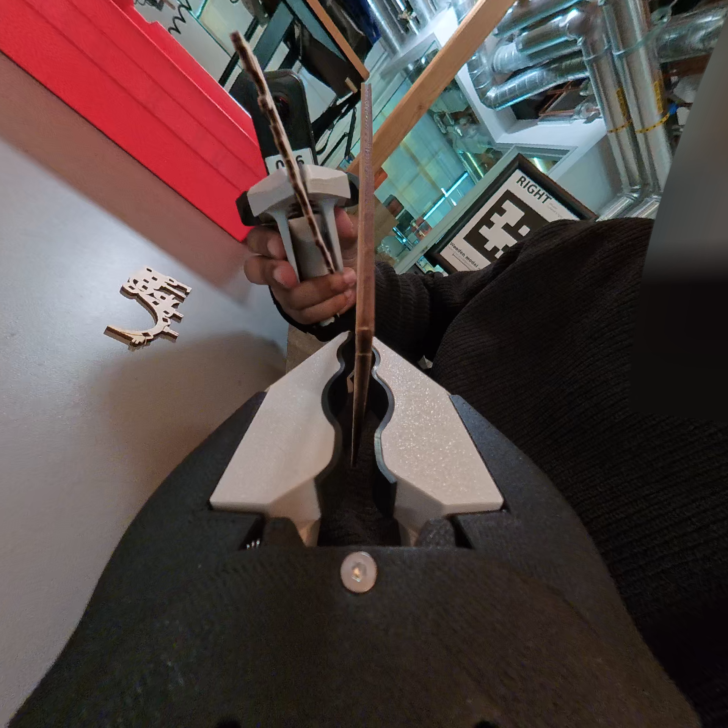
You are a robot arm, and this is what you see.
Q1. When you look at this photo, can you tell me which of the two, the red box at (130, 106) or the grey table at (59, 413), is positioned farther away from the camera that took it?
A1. The red box

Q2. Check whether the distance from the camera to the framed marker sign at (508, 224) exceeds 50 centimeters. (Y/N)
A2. Y

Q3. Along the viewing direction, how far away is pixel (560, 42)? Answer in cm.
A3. 227.4 centimeters

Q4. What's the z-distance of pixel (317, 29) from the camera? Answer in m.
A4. 1.273 meters

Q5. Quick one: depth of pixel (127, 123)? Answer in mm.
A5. 311 millimeters

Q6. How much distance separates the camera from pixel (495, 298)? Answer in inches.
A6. 13.1 inches

